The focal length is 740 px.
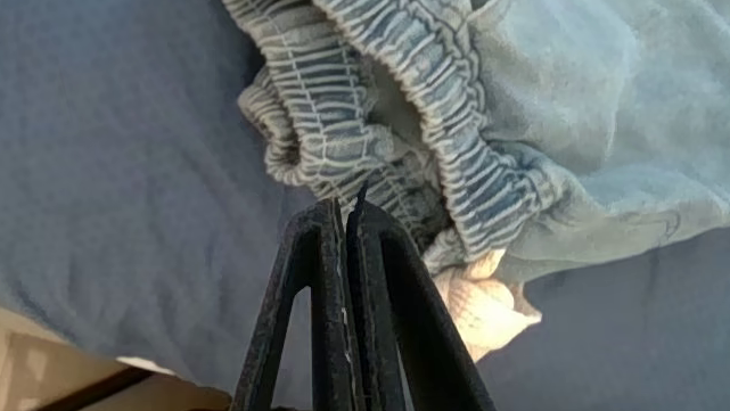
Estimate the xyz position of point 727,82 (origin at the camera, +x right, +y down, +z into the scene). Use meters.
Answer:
(0.193, -0.065, 0.431)

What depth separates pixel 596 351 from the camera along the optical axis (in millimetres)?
458

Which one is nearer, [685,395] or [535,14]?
[535,14]

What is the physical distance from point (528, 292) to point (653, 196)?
0.296 ft

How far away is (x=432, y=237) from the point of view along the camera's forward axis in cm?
35.9

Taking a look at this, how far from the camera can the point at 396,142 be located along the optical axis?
353 mm

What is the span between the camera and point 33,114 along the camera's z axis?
0.330m

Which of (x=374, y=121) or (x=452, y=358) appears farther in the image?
(x=374, y=121)

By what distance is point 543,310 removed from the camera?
0.438m

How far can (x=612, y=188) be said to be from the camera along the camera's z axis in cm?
37.1

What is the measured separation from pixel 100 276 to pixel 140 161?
0.067 m

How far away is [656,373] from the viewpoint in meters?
0.477

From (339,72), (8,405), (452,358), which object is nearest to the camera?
(452,358)

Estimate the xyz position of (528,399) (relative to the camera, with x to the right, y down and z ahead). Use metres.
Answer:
(0.096, 0.116, 0.453)

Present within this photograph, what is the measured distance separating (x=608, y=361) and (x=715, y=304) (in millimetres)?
79

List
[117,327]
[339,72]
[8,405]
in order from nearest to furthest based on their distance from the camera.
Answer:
[339,72], [117,327], [8,405]

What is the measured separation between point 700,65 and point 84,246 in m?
0.343

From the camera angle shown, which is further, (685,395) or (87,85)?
(685,395)

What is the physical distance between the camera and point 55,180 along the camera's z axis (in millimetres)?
339

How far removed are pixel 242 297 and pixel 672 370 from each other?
0.274m

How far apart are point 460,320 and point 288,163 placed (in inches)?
4.35

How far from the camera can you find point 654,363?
47.4 cm

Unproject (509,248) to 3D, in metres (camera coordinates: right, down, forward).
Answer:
(0.069, 0.022, 0.379)
